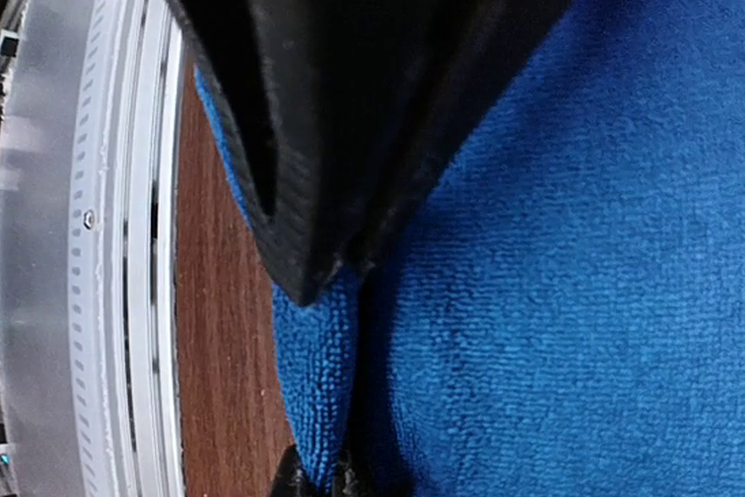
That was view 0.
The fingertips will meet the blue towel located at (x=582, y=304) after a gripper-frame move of 4.3 centimeters to the right, 4.7 centimeters up and 0.6 centimeters back.
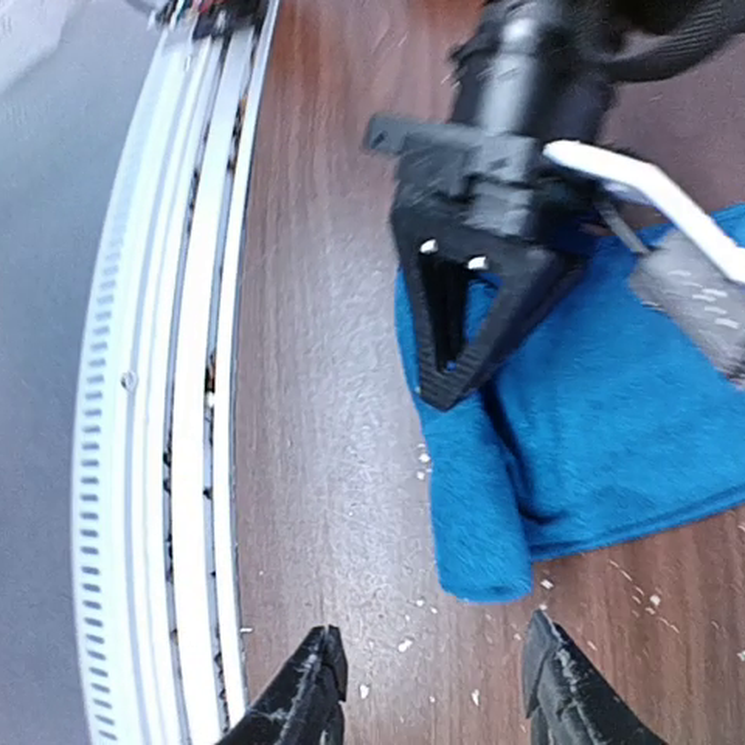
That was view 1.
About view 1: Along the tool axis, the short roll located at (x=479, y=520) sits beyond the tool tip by 8.8 centimeters.
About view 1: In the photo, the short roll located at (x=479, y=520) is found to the right of the gripper.
